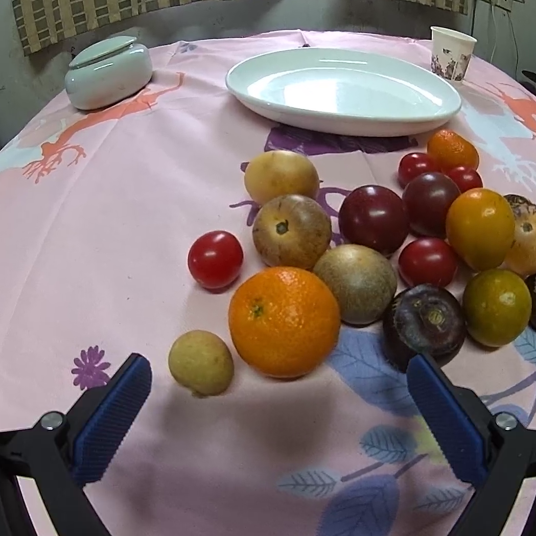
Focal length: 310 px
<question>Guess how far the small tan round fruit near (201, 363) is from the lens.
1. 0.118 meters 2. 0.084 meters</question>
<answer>1</answer>
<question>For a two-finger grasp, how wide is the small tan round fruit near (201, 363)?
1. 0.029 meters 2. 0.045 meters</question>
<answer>1</answer>
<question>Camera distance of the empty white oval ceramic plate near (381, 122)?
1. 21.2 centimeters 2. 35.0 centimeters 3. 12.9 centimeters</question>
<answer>1</answer>
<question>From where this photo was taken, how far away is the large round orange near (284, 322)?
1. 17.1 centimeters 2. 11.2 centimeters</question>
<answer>2</answer>
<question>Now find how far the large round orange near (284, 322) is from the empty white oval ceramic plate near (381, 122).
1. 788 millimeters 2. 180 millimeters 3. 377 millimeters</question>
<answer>2</answer>
